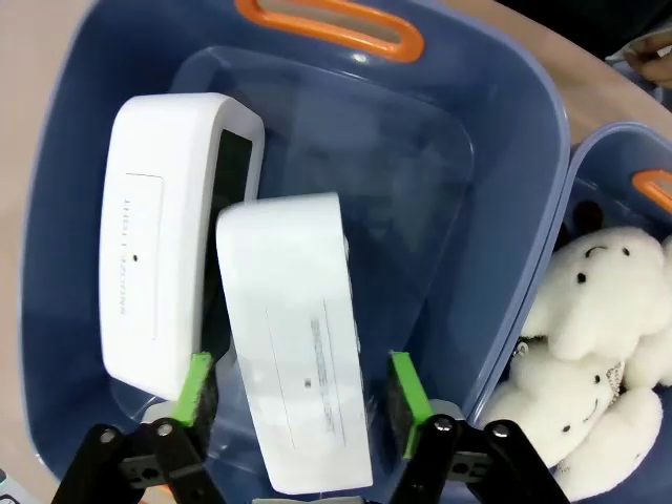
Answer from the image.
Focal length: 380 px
For this image, determine the depth of the surface at (655,213). Answer: About 16.6 cm.
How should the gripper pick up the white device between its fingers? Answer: Close the fingers gently on its two long sides and lift it slowly, so it doesn't slip or knock against its neighbour.
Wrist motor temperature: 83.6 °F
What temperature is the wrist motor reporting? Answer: 83.6 °F
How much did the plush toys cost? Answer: The photo doesn't show what they cost, so I can't tell.
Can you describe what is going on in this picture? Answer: A gripper with green-lined fingers is reaching into a blue bin with orange on its handle, where there are two white box-shaped devices. Another blue bin on the right holds fluffy white plush toys with little faces. The bins rest on a light brown surface, and part of a person's hand shows in the top right corner.
I'm trying to tell which is farther from the camera, the surface at (188,58) or the surface at (119,146). Answer: The surface at (188,58).
i need the depth for the digital clock at (296,366) Answer: About 14.0 cm.
